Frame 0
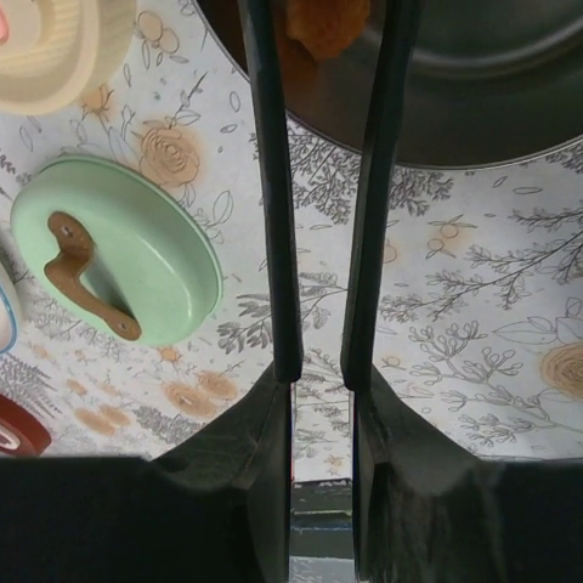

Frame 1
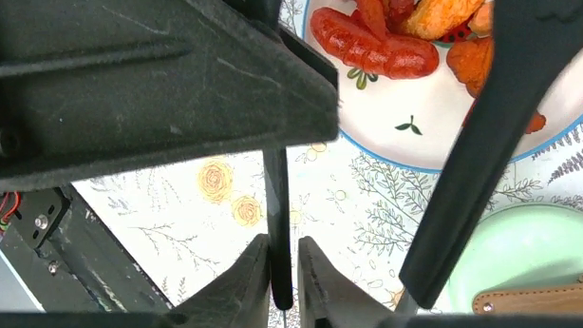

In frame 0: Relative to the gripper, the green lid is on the left.
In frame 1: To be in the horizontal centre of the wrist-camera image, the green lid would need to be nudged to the left.
